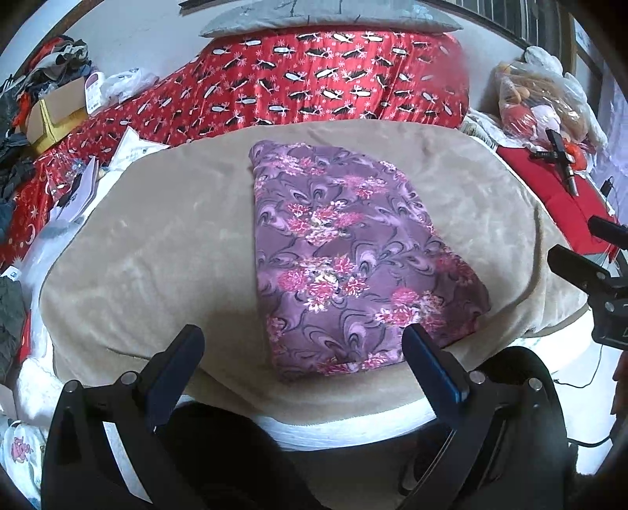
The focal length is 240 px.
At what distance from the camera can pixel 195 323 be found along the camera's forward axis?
0.723 feet

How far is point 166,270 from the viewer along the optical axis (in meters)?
0.257

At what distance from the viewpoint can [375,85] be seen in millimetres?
500

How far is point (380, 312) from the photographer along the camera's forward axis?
199 millimetres

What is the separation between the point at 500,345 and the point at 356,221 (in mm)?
214

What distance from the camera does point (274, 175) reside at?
0.269 meters

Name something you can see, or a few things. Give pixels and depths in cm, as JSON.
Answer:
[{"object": "beige blanket", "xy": [149, 251], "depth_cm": 27.5}, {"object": "purple floral garment", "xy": [345, 259], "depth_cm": 21.3}]

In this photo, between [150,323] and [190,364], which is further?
[150,323]

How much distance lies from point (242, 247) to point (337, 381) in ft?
0.585

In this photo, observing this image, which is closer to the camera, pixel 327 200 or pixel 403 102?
pixel 327 200

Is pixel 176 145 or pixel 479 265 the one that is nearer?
pixel 479 265

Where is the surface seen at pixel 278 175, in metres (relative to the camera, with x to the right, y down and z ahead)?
(-0.029, -0.094, 0.270)

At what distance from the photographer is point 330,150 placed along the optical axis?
1.053 ft

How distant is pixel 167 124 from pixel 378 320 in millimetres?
718

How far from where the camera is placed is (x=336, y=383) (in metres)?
0.190

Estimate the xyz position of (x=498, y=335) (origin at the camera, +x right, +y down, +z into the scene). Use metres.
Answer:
(0.210, 0.084, 0.185)

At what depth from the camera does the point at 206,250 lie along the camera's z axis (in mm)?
274

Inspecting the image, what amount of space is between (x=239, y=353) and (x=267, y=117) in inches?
23.24
